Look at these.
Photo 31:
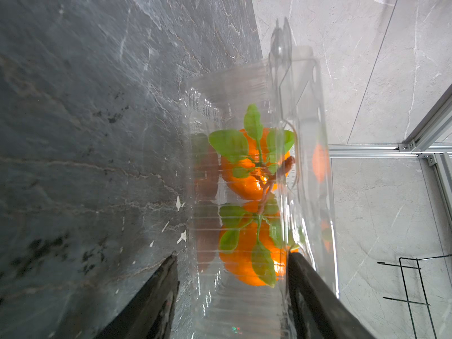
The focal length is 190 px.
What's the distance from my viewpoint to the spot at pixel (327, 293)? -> approximately 6.8 centimeters
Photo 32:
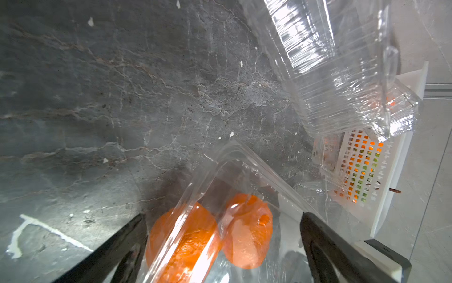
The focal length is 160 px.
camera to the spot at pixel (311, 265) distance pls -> approximately 8.6 centimeters
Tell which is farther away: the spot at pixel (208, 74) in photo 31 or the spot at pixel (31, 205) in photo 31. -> the spot at pixel (208, 74) in photo 31
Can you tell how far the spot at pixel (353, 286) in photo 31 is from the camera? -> approximately 52.4 centimeters
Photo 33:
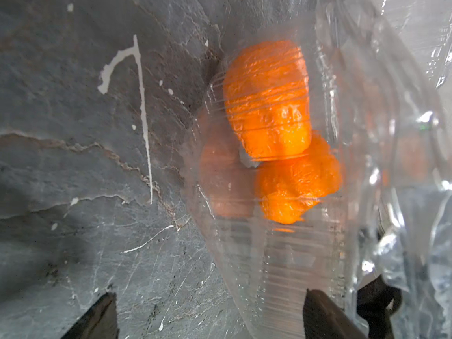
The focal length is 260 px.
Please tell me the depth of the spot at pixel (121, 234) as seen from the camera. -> approximately 11.6 centimeters
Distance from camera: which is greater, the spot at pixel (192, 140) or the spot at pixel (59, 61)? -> the spot at pixel (192, 140)
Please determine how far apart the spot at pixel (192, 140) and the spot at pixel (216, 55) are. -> approximately 4.6 centimeters
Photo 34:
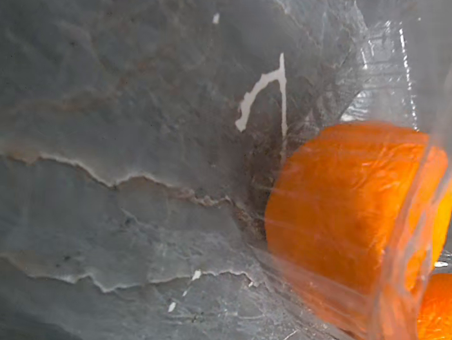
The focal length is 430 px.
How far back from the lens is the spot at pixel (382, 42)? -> approximately 16.3 centimeters
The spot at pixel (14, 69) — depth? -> approximately 8.4 centimeters
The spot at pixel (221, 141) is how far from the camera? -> approximately 11.6 centimeters
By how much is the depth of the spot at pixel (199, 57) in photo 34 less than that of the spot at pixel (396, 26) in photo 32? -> 24.2 centimeters
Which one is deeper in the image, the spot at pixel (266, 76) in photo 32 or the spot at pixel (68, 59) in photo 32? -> the spot at pixel (266, 76) in photo 32
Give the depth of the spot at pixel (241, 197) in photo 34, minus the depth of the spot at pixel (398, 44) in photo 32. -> -26.9 centimeters
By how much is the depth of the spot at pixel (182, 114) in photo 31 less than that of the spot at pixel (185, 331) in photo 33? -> 5.1 centimeters
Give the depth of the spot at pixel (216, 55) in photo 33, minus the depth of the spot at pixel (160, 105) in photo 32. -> 2.1 centimeters
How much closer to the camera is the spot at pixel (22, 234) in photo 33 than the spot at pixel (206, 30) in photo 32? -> 5.3 centimeters
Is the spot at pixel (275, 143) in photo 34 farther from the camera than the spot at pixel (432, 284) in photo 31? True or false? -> false
